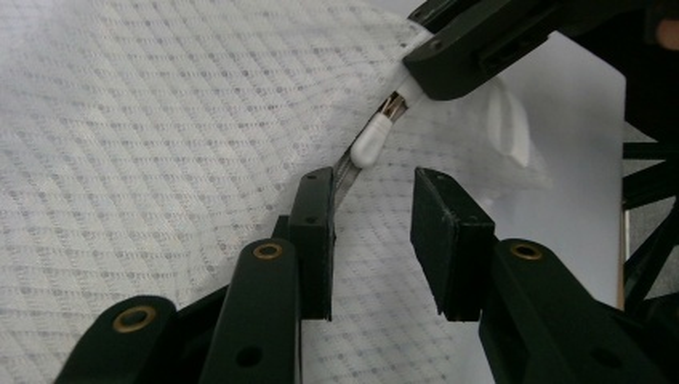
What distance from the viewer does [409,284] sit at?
136 millimetres

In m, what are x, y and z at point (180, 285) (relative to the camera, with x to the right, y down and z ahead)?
(-0.052, 0.031, 0.113)

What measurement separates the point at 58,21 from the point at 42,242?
0.286 ft

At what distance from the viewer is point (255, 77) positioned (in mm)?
131

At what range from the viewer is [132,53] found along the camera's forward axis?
13.4 cm

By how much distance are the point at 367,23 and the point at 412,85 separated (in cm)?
2.4

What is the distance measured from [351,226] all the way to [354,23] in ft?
0.238

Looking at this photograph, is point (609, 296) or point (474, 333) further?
point (609, 296)

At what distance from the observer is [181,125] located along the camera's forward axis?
132 millimetres

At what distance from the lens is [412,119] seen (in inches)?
4.91

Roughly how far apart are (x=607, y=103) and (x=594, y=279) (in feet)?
0.402

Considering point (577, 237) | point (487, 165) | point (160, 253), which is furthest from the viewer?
point (577, 237)

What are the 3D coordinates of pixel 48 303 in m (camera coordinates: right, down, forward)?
(-0.086, 0.033, 0.102)

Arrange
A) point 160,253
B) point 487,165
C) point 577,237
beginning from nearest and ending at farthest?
point 160,253 → point 487,165 → point 577,237

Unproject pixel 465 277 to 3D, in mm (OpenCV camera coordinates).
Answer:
(26, 17, 71)

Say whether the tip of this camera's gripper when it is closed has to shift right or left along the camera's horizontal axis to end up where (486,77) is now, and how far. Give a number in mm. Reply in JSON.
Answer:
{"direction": "right", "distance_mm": 36}

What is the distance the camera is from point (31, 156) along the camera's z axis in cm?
11.4

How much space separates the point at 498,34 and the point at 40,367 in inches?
6.26

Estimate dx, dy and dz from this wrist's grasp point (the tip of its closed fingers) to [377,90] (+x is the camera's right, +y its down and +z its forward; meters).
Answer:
(0.002, -0.035, 0.001)

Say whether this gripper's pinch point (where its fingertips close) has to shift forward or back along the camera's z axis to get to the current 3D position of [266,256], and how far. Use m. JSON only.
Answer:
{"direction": "back", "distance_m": 0.041}

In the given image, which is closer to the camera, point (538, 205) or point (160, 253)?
point (160, 253)

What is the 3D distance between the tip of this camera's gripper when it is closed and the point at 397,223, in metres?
0.037

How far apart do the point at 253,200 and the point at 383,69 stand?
64 millimetres

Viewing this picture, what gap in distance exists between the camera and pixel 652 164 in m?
1.103

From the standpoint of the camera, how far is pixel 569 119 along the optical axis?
7.98 inches

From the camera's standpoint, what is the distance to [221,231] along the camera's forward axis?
0.122 m
